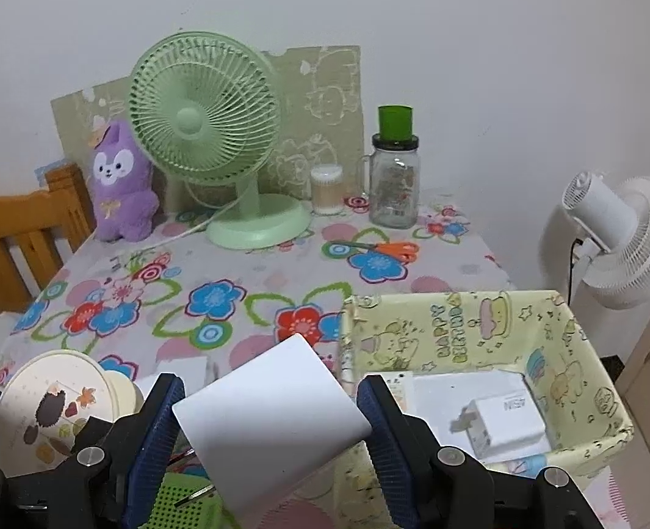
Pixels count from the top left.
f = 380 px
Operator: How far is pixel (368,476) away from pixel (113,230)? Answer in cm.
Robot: 61.1
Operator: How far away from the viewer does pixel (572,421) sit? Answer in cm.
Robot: 22.8
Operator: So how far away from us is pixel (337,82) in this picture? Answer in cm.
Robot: 60.5
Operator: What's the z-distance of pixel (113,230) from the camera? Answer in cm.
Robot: 59.5
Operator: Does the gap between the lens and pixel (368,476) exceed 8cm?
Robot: yes
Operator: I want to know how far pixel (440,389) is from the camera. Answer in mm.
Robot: 318
